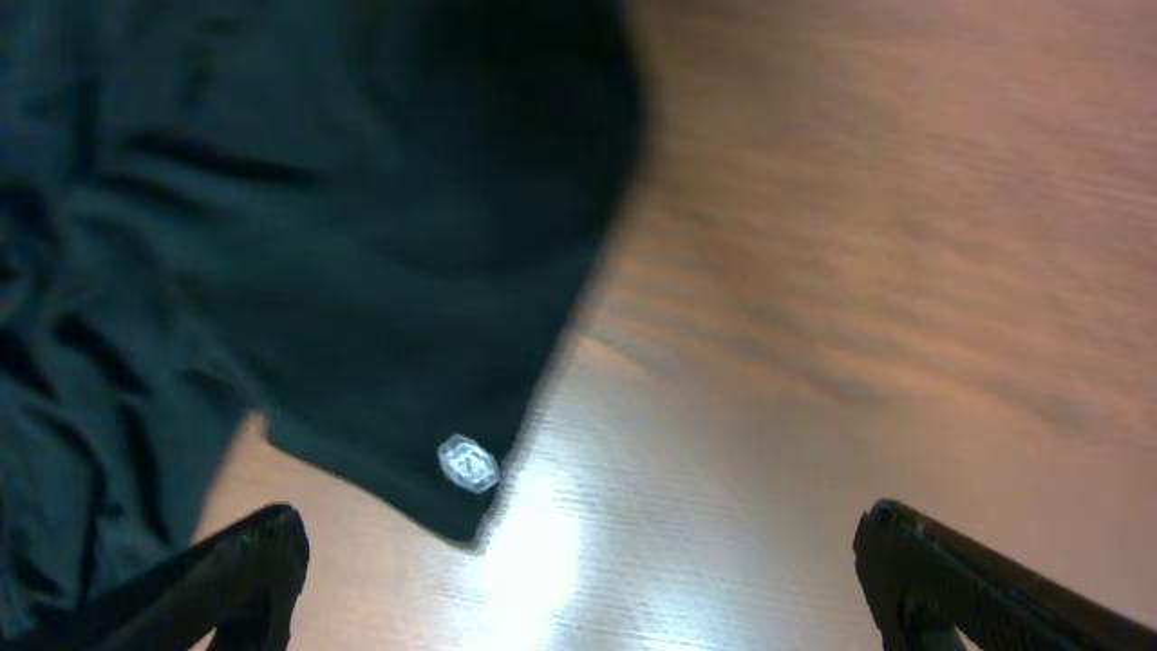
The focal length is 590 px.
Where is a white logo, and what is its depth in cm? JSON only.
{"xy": [467, 462], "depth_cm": 24.1}
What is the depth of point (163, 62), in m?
0.217
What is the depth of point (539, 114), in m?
0.224
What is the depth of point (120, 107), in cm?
22.0
